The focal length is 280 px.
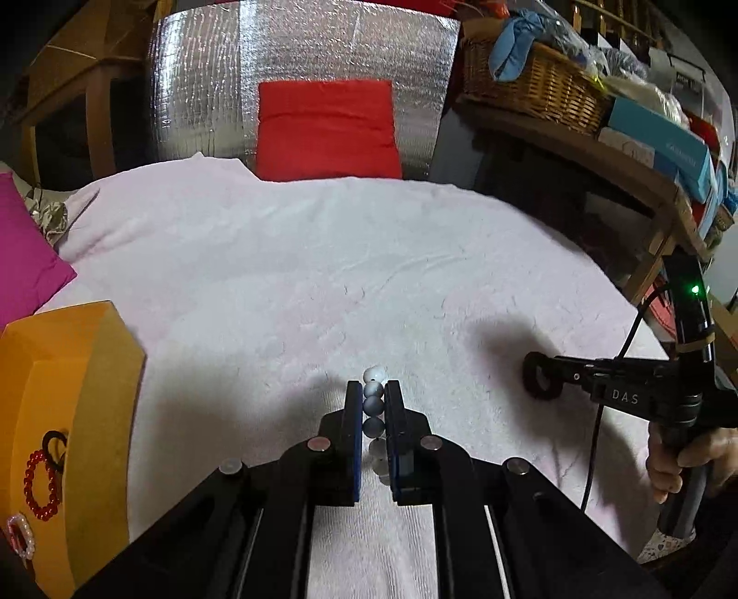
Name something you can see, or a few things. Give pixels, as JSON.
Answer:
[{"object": "magenta cushion", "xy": [22, 248]}, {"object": "open orange box", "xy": [98, 392]}, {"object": "wicker basket", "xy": [531, 87]}, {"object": "black hair tie", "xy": [55, 441]}, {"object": "red bead bracelet", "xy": [38, 484]}, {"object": "white bead bracelet", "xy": [374, 406]}]

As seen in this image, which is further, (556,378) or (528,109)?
(528,109)

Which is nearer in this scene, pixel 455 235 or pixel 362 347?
pixel 362 347

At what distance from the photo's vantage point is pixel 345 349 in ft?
0.728

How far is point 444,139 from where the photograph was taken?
0.879 m

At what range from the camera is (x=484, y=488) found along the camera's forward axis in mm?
63

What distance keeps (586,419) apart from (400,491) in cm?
23.0

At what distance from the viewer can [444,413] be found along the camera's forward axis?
0.188m

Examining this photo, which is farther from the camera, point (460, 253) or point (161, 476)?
point (460, 253)

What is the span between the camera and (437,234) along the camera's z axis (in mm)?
393

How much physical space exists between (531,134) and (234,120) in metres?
0.871

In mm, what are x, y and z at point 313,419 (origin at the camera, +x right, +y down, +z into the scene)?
(-36, 68, 177)

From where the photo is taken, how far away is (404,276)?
11.81 inches

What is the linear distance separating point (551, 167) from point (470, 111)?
346 millimetres

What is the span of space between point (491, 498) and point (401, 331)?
0.185 m

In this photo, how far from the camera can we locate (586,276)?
40.2cm

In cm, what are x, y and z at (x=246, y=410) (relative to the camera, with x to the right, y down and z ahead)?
(-8.4, 6.5, 17.6)

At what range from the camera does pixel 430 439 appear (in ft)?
0.257
